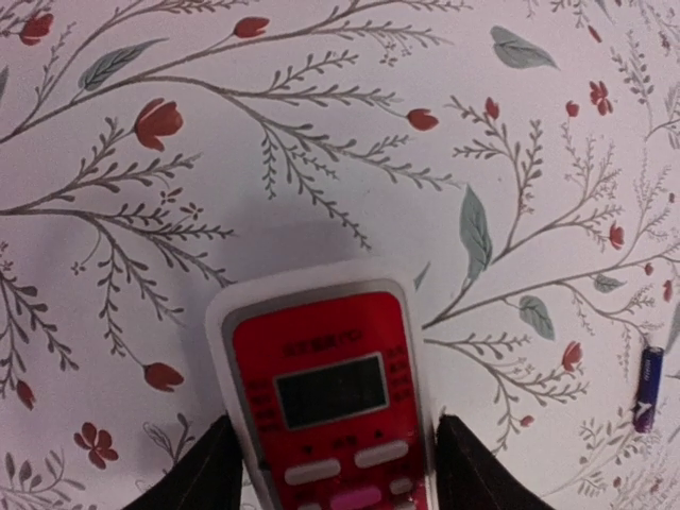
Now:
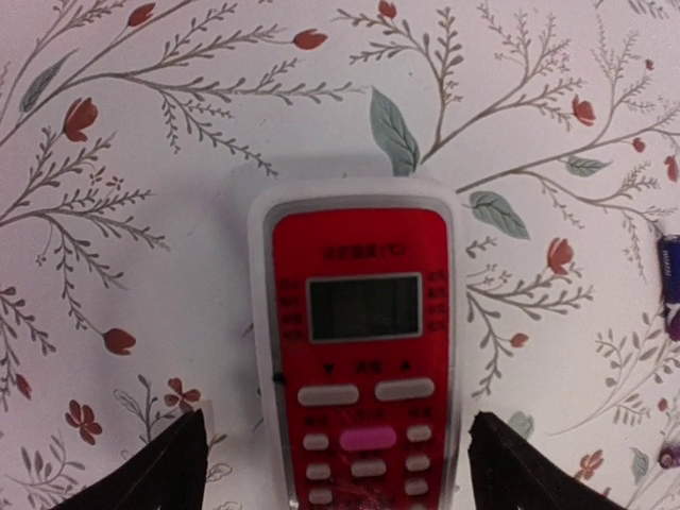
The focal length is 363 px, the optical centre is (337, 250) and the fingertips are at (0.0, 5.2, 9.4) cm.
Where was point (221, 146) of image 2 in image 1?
[320, 205]
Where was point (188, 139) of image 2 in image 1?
[286, 188]
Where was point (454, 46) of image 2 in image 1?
[537, 160]
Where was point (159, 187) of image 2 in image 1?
[245, 230]
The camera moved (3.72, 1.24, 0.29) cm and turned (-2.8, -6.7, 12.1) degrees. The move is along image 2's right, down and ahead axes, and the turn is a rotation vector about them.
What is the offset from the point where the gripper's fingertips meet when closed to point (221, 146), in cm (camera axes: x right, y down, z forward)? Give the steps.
Same point in image 1: (320, 205)
Lens distortion: small
Without the rotation = (320, 205) rotated by (2.8, 6.7, -12.1) degrees = (351, 187)
Shift in x = 351 - 221 = 130 px
Pixels from centre = 351 - 337 = 14 px
Depth = (focal length × move right - pixels from centre × move ahead) / shift = (363 × 3.72 - 14 × 0.29) / 130 = (1350.36 - 4.06) / 130 = 1346.3 / 130 = 10.4 cm
Right of the camera ≈ -3.5 cm
Down from the camera ≈ -3.2 cm
Offset = (right, down, depth) - fingertips = (-3.5, -3.2, 10.4) - (0.0, 5.2, 9.4) = (-3.5, -8.4, 1.0) cm
Between the fingers? no
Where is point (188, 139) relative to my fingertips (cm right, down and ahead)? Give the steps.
Same point in image 1: (286, 188)
Lens distortion: too large to triangulate
Depth by eye ≈ 9.7 cm
Right of the camera ≈ -4.4 cm
Down from the camera ≈ -3.2 cm
Offset = (right, down, depth) - fingertips = (-4.4, -3.2, 9.7) - (0.0, 5.2, 9.4) = (-4.4, -8.4, 0.3) cm
Between the fingers? no
